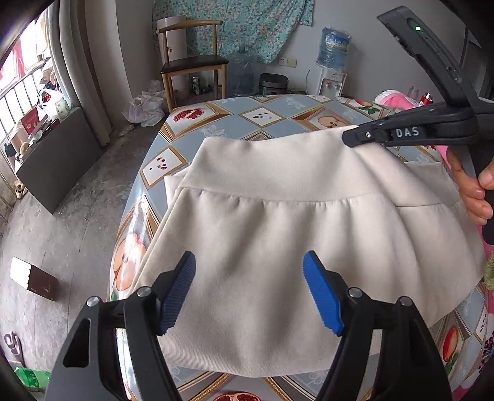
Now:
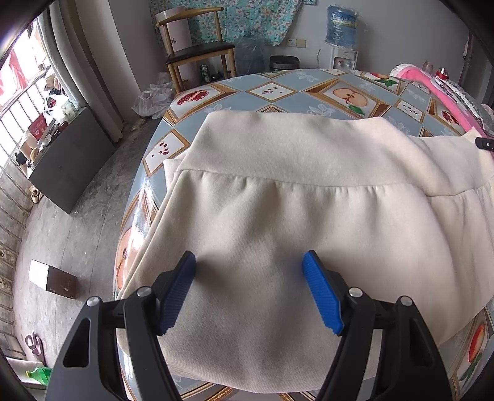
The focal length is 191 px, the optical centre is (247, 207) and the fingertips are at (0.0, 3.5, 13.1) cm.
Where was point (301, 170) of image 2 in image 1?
[285, 189]
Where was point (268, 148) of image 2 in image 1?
[258, 171]
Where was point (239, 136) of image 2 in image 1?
[233, 161]
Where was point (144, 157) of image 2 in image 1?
[142, 169]
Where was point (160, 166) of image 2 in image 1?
[158, 180]
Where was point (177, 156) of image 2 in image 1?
[176, 173]
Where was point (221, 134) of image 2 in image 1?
[218, 158]
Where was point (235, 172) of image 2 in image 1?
[230, 192]
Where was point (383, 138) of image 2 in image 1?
[359, 159]
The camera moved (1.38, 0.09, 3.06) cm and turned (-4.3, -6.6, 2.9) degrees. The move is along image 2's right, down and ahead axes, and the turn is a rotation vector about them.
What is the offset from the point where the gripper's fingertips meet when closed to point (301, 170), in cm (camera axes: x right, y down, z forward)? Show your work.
In image 1: (285, 189)
Lens distortion: small
Without the rotation = (285, 189) rotated by (4.3, 6.6, -2.9) degrees = (308, 171)
Disparity in x = 308 - 301 = 7 px, too small to triangulate
Depth ~ 13.7 cm
Right of the camera ~ 4.0 cm
Down from the camera ~ -2.8 cm
From the fingertips = (right, down, depth) - fingertips = (4.0, -2.8, 13.7) - (0.0, 3.5, 13.1) = (4.0, -6.3, 0.6) cm
If I closed now, would that point be between the fingertips? no
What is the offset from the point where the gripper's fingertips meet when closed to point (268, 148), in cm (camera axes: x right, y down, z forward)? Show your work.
In image 1: (258, 171)
Lens distortion: too large to triangulate
Depth ~ 15.0 cm
Right of the camera ~ 1.8 cm
Down from the camera ~ -4.8 cm
From the fingertips = (right, down, depth) - fingertips = (1.8, -4.8, 15.0) - (0.0, 3.5, 13.1) = (1.8, -8.3, 1.9) cm
If I closed now, would that point be between the fingertips? no
